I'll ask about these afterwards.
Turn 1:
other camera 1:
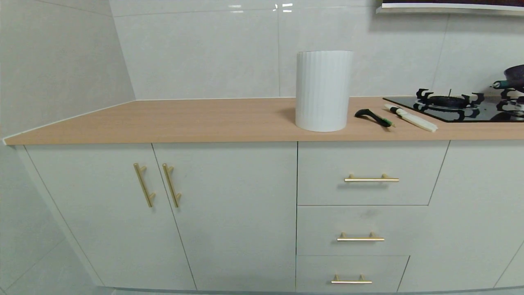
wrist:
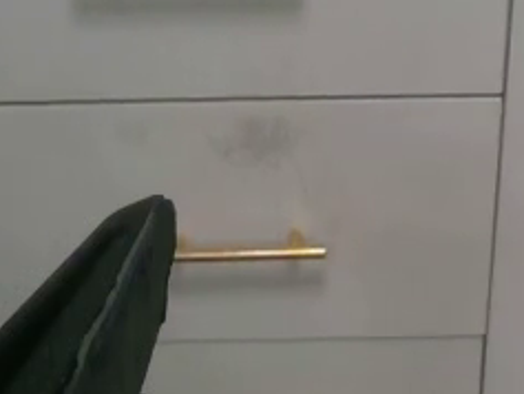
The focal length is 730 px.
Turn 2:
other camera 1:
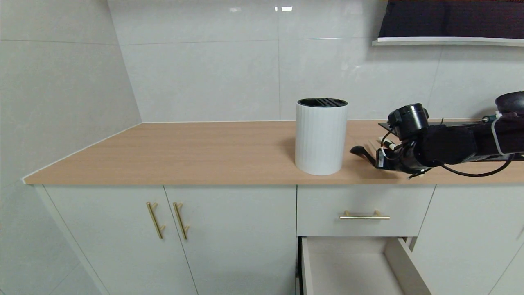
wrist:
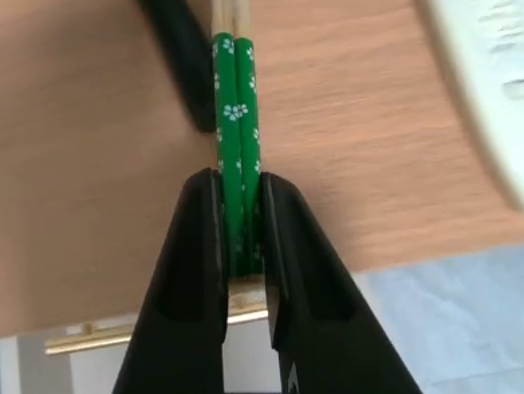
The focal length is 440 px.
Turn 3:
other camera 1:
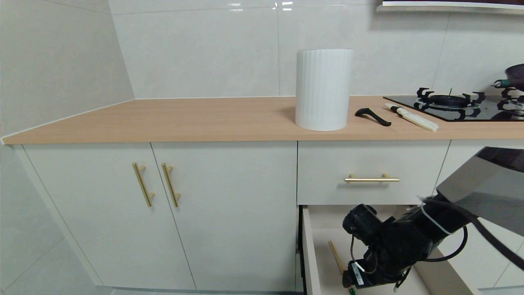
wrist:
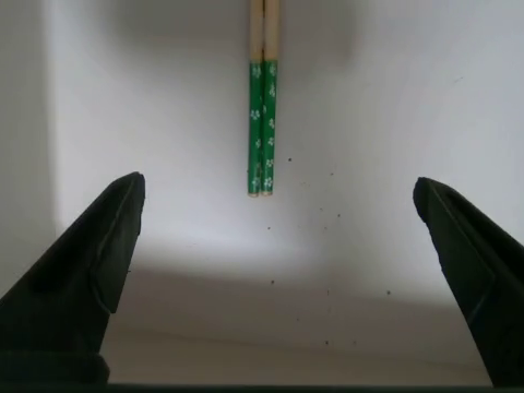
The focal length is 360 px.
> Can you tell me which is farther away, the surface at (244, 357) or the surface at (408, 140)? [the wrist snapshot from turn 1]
The surface at (244, 357)
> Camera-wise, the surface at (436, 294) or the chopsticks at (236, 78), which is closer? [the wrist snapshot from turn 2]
The chopsticks at (236, 78)
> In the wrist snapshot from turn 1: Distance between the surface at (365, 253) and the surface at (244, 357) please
About 16.1 cm
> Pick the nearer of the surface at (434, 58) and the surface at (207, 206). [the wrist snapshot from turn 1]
The surface at (434, 58)
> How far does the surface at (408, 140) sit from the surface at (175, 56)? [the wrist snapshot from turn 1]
About 16.9 cm
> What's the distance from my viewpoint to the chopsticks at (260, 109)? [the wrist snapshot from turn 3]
About 19.1 cm
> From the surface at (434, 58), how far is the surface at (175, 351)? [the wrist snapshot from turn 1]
About 34.8 cm
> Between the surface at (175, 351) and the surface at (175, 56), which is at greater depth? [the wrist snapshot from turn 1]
The surface at (175, 351)
